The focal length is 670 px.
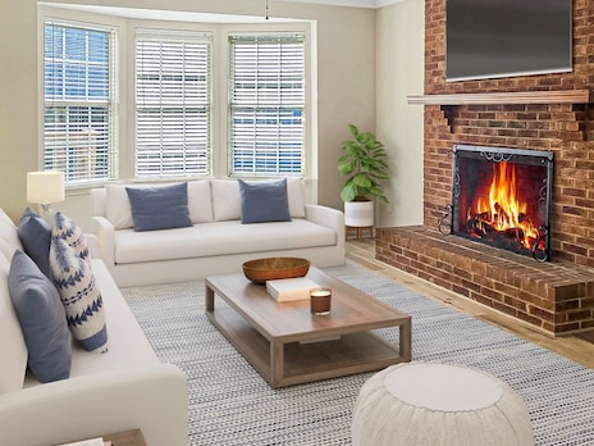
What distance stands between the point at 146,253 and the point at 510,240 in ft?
9.22

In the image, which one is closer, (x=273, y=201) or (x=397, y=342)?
(x=397, y=342)

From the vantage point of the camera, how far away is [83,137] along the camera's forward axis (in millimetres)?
6629

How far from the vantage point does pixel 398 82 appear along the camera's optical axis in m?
6.83

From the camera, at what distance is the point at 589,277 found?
4273 mm

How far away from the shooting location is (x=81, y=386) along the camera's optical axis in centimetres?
202

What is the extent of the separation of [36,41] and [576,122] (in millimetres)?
4520

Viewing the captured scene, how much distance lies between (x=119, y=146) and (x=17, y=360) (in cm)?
499

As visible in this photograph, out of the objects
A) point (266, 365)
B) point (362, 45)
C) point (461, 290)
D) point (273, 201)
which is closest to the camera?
point (266, 365)

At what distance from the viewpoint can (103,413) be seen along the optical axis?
6.65ft

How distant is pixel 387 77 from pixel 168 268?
3261 mm

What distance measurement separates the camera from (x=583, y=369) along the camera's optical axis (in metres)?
3.49

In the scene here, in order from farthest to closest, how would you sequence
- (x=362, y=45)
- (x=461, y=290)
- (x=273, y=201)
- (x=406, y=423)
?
(x=362, y=45), (x=273, y=201), (x=461, y=290), (x=406, y=423)

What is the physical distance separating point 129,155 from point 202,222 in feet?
5.15

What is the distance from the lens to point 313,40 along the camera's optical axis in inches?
278

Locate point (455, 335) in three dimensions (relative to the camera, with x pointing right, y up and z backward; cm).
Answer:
(96, -68, -405)

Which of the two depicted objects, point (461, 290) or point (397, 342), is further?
point (461, 290)

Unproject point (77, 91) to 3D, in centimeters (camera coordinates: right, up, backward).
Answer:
(-214, 128, -654)

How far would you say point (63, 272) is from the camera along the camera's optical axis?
258 cm

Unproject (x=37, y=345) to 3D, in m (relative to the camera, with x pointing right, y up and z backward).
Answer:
(-0.87, -0.41, -2.28)

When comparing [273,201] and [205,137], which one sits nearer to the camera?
[273,201]

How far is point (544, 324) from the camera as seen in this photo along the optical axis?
414 centimetres

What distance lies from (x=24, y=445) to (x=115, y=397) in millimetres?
275
